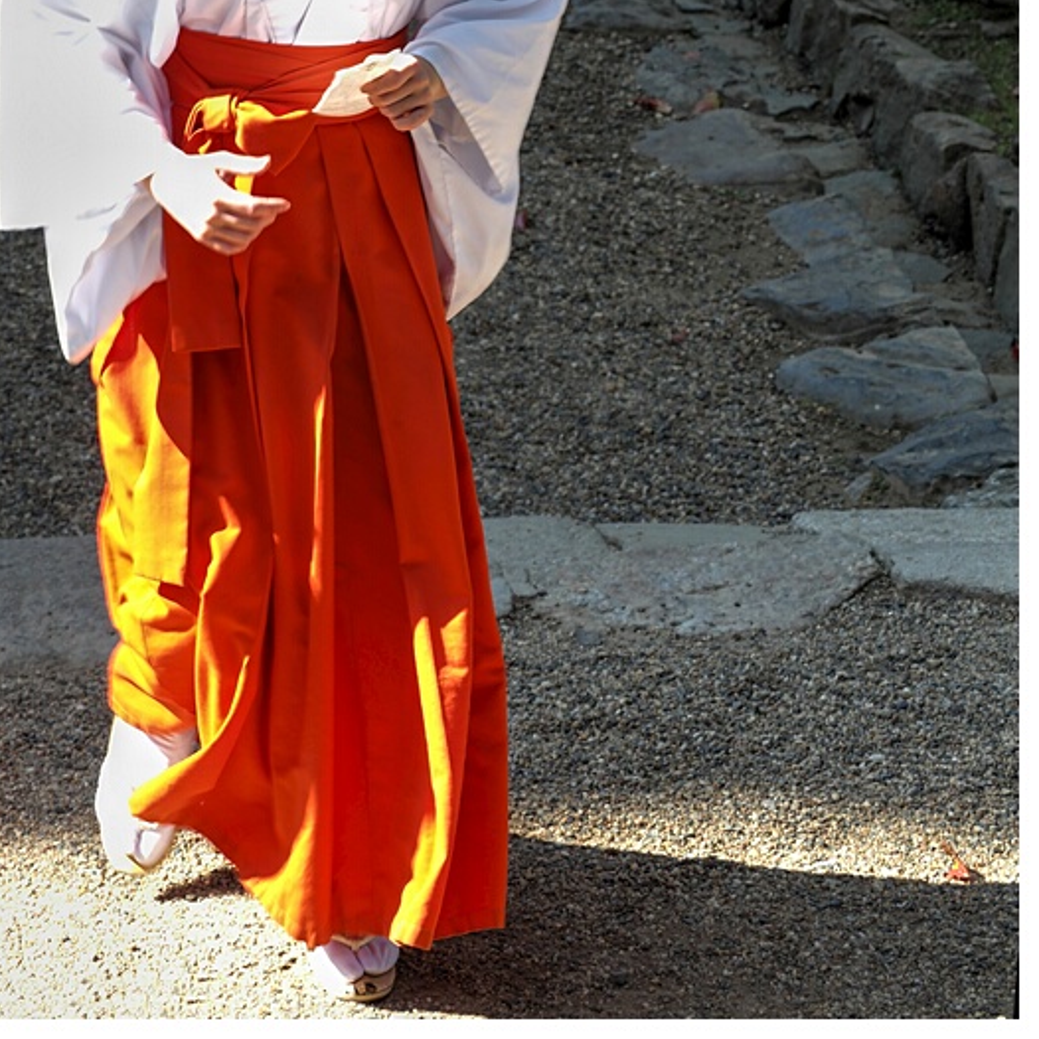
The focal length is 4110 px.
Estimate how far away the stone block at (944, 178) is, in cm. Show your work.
Edges: (969, 118), (934, 231)
True size ≈ 30.0 cm
Size in pixels = √((969 - 934)² + (231 - 118)²) = 118 px
Depth = focal length × true size / size in pixels = 4110 × 30.0 / 118 = 1044.9 cm
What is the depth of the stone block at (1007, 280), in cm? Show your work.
Edges: (1012, 210), (1012, 335)
True size ≈ 29.9 cm
Size in pixels = 335 - 210 = 125 px
Depth = focal length × true size / size in pixels = 4110 × 29.9 / 125 = 983.1 cm
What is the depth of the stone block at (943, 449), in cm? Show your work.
Edges: (869, 469), (1019, 431)
True size ≈ 31.8 cm
Size in pixels = √((1019 - 869)² + (469 - 431)²) = 155 px
Depth = focal length × true size / size in pixels = 4110 × 31.8 / 155 = 843.2 cm
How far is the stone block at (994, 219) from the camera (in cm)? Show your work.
Edges: (984, 153), (989, 287)
True size ≈ 33.0 cm
Size in pixels = √((989 - 984)² + (287 - 153)²) = 134 px
Depth = focal length × true size / size in pixels = 4110 × 33.0 / 134 = 1012.2 cm
